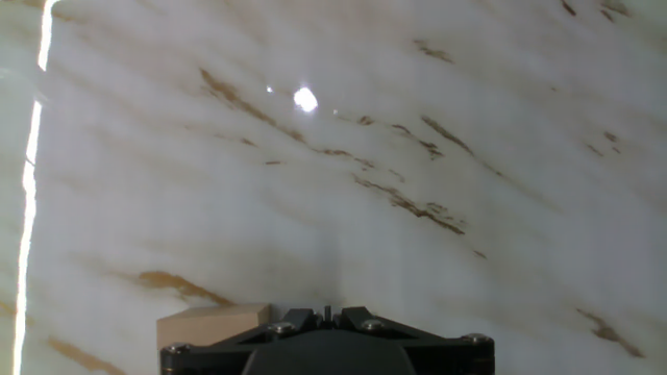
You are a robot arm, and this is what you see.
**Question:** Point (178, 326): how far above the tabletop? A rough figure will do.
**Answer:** Its height is 6 cm.

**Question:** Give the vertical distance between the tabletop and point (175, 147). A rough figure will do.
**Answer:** It's 0 cm up.

